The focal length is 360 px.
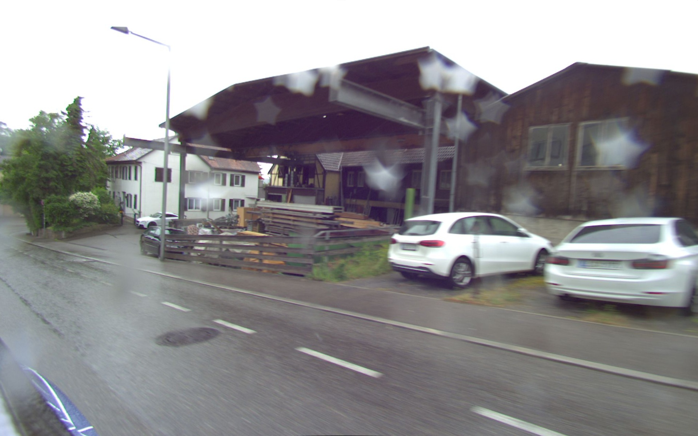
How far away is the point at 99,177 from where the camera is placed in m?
38.2

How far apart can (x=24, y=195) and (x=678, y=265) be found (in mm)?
46559

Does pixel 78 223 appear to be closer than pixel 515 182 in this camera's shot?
No

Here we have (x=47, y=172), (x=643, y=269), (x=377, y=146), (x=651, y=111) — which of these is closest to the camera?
(x=643, y=269)

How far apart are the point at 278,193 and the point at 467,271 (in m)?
29.6

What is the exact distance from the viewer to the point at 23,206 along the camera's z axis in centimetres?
3408

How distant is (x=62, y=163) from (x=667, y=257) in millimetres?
41091

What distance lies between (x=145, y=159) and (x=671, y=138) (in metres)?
35.1

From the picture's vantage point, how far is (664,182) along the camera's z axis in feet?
27.4

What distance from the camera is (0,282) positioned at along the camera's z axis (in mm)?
9874

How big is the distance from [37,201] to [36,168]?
353 cm

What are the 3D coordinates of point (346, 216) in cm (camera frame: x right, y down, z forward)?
(13, -2, 1709)

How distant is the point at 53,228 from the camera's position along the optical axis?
30.2 m

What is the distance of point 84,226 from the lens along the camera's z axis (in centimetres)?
2965

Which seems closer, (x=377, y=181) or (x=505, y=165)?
(x=505, y=165)

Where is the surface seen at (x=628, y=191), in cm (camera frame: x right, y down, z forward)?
(694, -59, 882)

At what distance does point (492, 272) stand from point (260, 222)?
13902 mm

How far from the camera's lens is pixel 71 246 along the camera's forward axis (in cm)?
2417

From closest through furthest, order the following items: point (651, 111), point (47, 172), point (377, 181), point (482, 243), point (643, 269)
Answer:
point (643, 269), point (482, 243), point (651, 111), point (377, 181), point (47, 172)

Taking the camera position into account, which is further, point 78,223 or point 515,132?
point 78,223

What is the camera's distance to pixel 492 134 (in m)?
11.5

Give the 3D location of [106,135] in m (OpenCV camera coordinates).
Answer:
(-30.12, -10.07, 46.14)

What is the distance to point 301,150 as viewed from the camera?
2427 centimetres
